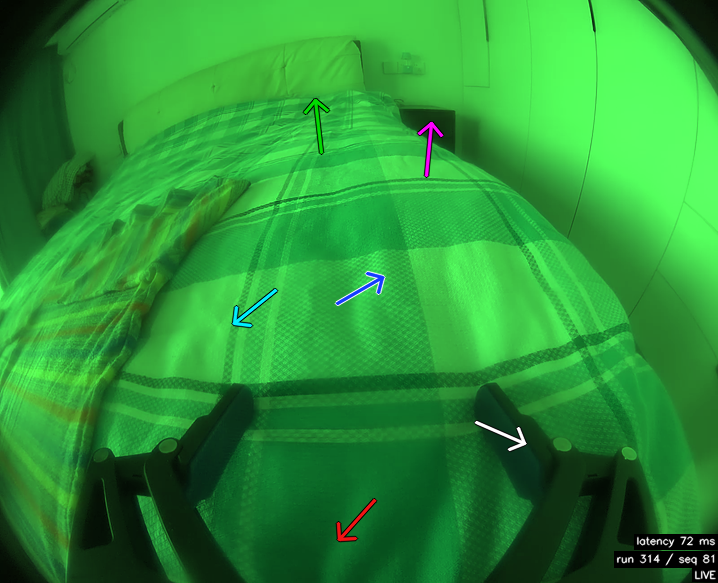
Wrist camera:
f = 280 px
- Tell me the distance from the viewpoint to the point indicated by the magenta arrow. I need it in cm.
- 119.9 cm or so.
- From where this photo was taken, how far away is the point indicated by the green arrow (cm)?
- 105.9 cm or so.
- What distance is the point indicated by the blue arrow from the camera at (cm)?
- The point indicated by the blue arrow sits about 14.8 cm away.
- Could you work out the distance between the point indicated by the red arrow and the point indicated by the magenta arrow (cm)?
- It comes to 159.5 cm.
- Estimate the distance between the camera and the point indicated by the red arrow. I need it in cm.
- The depth is 6.9 cm.
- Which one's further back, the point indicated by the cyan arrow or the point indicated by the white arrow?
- The point indicated by the cyan arrow is more distant.
